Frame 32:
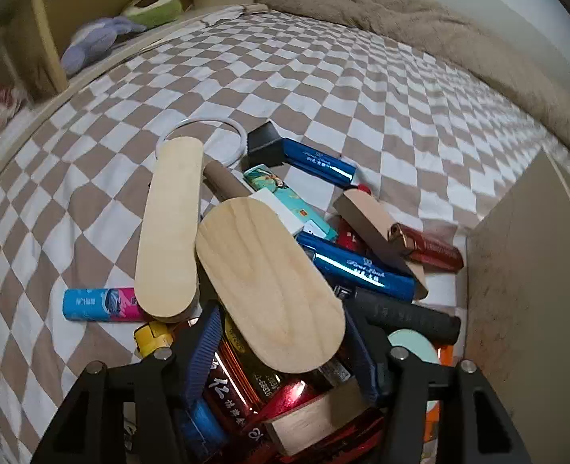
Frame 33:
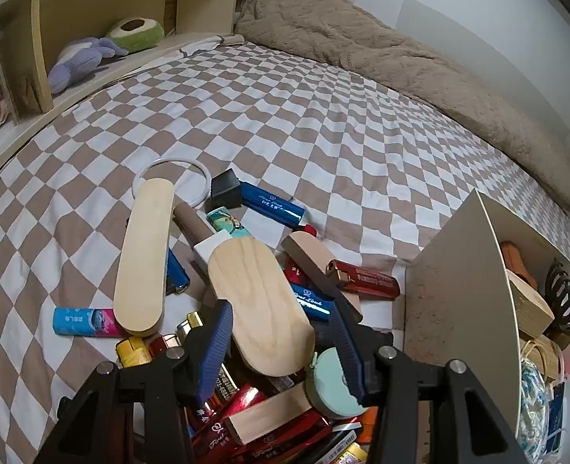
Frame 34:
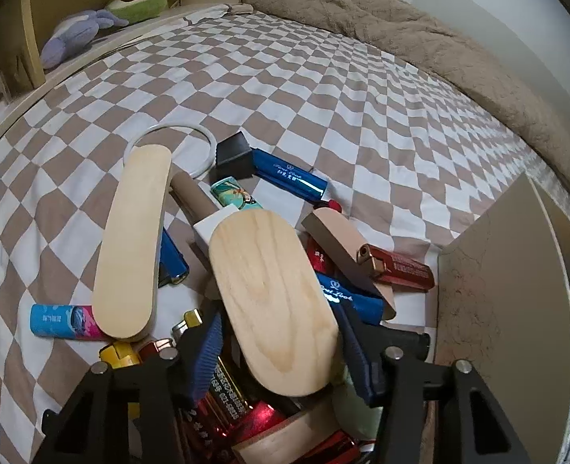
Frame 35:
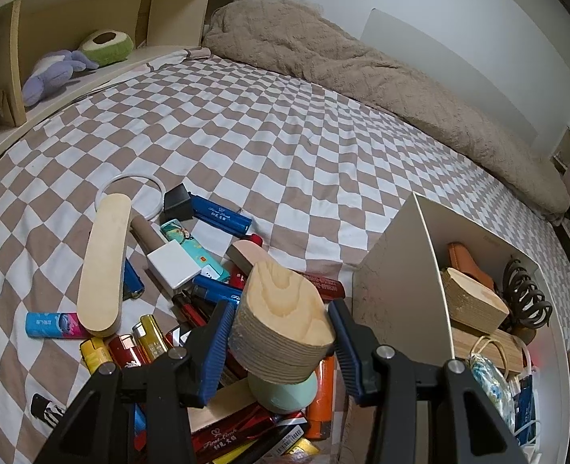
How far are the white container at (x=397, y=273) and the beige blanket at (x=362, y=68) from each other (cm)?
83.3cm
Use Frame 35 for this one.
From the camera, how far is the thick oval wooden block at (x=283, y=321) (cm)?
9.2cm
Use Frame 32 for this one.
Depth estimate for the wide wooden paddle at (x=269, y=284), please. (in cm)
10.3cm
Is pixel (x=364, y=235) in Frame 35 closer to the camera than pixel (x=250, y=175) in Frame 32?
no
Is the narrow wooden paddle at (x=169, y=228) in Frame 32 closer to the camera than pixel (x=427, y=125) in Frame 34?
yes
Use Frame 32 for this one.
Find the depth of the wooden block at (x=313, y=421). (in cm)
7.9cm
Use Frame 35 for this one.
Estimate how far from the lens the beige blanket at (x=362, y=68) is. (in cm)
70.4cm
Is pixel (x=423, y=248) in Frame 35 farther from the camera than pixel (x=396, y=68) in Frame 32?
no
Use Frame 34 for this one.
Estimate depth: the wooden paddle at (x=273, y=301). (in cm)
10.0cm
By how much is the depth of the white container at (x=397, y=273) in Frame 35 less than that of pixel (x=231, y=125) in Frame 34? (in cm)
5.1cm
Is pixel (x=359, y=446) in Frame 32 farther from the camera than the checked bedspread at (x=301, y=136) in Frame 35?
no
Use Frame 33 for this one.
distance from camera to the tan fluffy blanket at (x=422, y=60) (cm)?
62.0cm
